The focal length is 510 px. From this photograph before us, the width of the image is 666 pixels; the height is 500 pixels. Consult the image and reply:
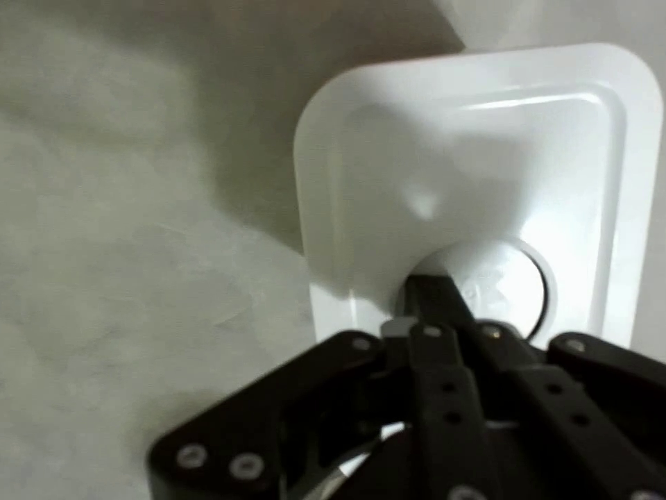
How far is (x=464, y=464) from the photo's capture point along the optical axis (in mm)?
75

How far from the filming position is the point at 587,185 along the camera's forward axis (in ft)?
0.54

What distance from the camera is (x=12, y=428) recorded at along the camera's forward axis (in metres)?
0.41

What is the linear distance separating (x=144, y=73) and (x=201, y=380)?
0.22m

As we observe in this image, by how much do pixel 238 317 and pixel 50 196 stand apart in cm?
14.4

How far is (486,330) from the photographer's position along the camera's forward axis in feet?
0.42

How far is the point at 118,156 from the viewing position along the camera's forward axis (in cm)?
31.8

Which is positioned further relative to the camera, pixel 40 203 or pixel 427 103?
pixel 40 203

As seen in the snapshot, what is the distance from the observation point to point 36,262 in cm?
34.9

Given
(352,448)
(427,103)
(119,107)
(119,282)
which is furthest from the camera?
(119,282)

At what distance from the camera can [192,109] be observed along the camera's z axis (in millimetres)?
306

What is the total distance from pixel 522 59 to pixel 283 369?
11.1cm

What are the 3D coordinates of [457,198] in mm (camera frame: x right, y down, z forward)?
(41, -17, 166)

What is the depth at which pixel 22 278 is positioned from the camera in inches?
13.93

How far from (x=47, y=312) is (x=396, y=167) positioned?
30.9 centimetres

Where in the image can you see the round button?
(513, 292)

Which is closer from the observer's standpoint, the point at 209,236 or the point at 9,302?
the point at 209,236

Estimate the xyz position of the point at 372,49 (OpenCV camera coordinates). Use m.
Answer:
(0.023, -0.114, 0.291)
